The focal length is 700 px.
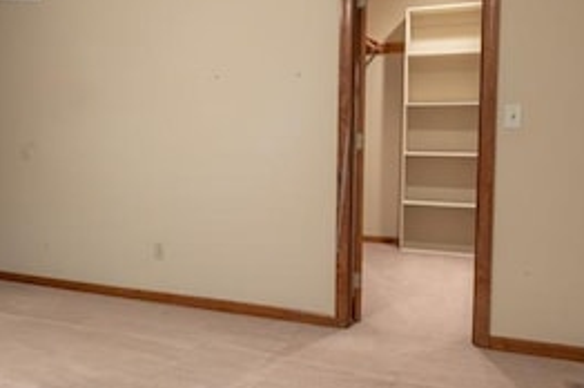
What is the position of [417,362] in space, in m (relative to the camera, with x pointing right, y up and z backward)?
(0.54, -0.77, -3.51)

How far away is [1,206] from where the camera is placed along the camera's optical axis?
470 centimetres

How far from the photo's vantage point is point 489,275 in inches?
149

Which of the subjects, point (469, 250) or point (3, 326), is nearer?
point (3, 326)

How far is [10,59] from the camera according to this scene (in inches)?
179

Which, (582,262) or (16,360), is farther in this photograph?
(582,262)

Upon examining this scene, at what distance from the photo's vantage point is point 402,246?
6852 millimetres

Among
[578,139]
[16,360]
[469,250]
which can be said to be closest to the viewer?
[16,360]

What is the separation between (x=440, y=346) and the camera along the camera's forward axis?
3.78m

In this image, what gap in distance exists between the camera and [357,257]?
414cm

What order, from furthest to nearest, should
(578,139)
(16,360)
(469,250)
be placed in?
(469,250), (578,139), (16,360)

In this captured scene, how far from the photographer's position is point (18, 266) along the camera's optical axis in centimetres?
470

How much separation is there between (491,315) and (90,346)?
6.48 feet

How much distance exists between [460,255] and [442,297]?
5.86ft

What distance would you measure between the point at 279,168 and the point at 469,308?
148cm

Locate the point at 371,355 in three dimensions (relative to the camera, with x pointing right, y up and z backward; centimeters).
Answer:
(34, -77, -356)

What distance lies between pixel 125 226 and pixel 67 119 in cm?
83

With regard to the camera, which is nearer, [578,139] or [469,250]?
[578,139]

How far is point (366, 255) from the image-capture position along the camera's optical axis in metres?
6.41

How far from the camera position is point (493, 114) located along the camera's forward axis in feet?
12.1

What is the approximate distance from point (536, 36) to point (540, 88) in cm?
24

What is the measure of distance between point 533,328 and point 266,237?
1.38m

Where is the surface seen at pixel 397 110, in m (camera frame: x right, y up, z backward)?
(0.96, 0.82, -7.17)
